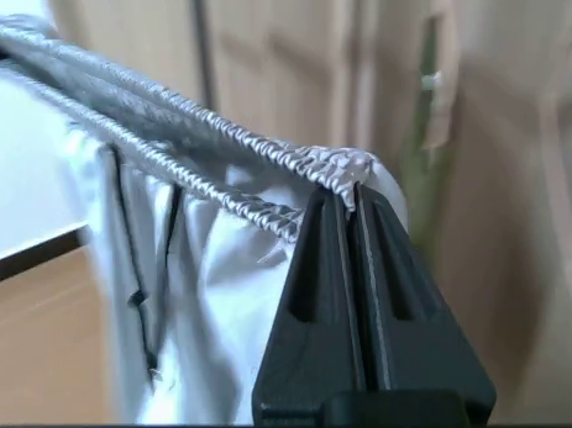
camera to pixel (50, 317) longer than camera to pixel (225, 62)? Yes
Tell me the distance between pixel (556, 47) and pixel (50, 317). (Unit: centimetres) Roughly 161.9 centimeters
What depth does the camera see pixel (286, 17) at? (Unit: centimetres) Roughly 62.6 centimeters
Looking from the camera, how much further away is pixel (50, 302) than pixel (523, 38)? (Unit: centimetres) Roughly 105.5 centimeters
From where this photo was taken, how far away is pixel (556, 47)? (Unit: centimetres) Roughly 44.2 centimeters
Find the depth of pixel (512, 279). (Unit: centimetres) Roughly 61.8 centimeters
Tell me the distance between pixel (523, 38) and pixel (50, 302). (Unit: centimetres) Roughly 163.8 centimeters
